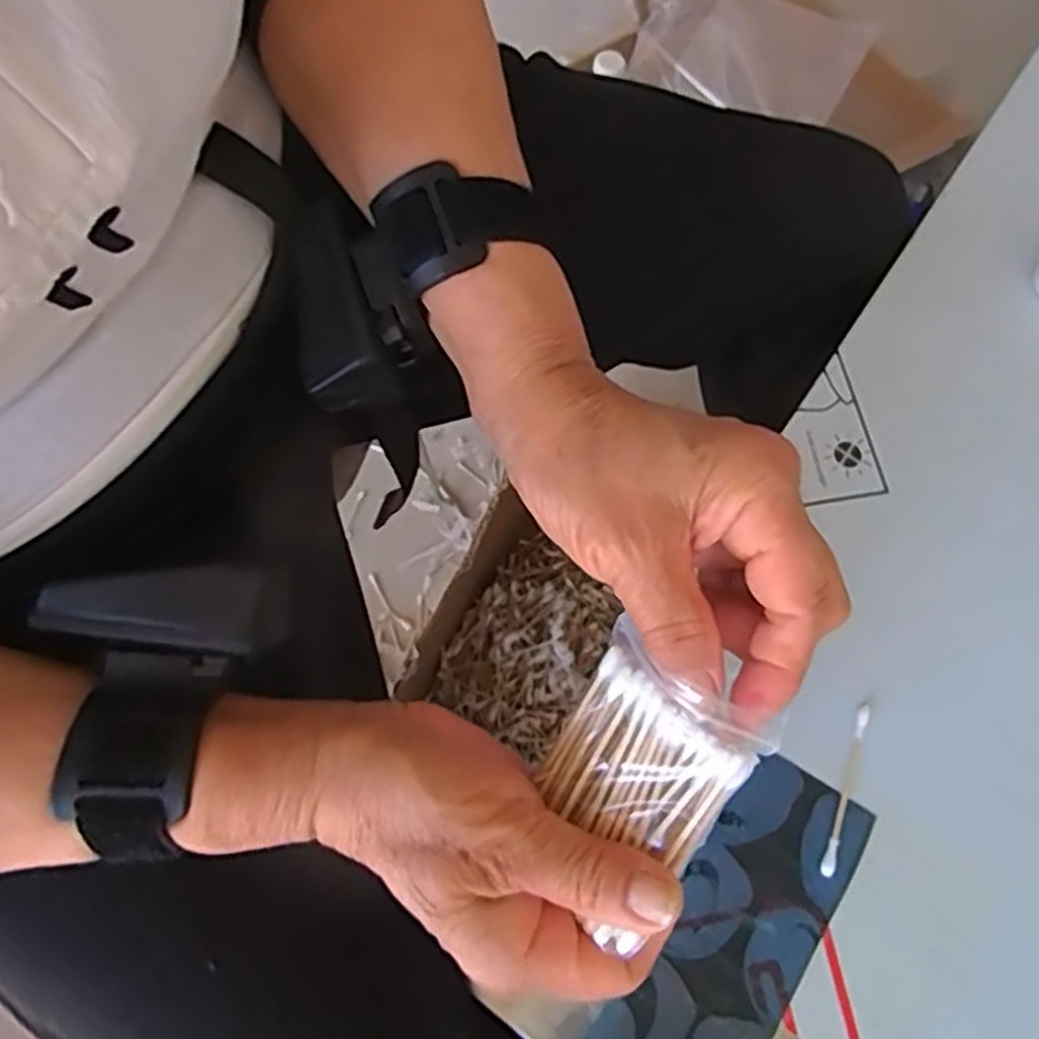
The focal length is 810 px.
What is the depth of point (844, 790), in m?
0.35
